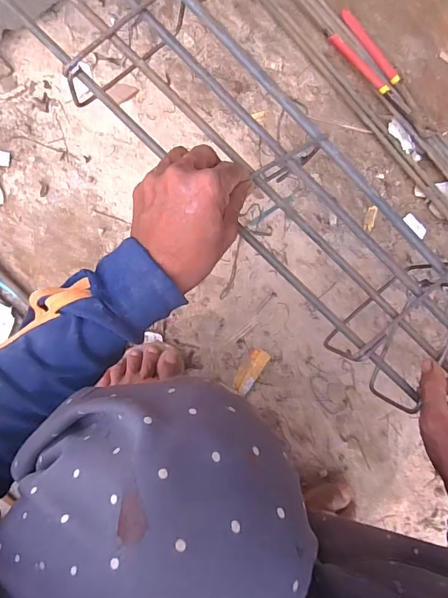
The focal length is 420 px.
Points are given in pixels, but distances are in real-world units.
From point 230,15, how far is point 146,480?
61.1 centimetres

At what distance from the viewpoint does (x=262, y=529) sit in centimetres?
17.4

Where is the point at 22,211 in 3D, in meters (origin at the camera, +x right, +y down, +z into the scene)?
(-0.261, -0.115, 0.543)

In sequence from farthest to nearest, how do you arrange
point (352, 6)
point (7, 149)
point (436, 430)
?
point (352, 6) > point (7, 149) > point (436, 430)

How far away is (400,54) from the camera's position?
1.968 feet

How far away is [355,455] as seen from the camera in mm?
646

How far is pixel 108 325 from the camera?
0.29 meters

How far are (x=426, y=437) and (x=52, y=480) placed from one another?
0.32 metres

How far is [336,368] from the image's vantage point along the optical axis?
0.63 meters

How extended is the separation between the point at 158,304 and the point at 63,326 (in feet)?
0.21

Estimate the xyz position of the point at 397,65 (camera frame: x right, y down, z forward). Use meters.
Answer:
(0.265, -0.357, 0.602)

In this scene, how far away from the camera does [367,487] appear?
0.65 m

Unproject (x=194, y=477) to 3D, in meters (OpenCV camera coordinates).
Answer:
(-0.011, 0.070, 0.178)

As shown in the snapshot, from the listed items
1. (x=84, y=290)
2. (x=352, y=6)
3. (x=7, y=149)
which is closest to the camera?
(x=84, y=290)

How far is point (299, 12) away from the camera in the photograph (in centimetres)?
56.4

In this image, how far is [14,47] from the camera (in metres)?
0.53

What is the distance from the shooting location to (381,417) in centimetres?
64.3

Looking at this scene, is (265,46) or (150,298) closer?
(150,298)

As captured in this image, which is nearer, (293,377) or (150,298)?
(150,298)

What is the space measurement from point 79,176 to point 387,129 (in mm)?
442

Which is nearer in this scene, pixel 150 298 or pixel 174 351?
pixel 150 298

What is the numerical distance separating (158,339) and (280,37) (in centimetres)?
46.5
